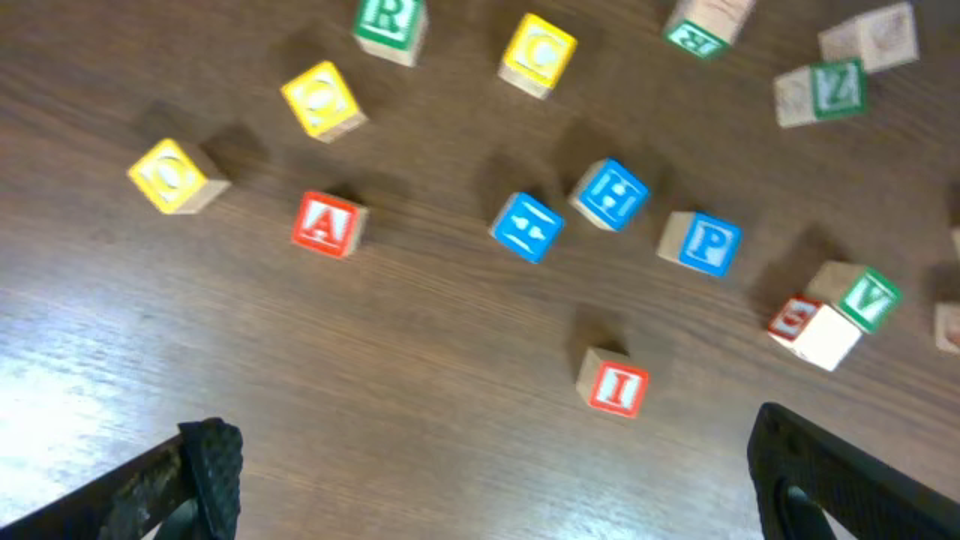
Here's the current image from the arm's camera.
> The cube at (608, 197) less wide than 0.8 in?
No
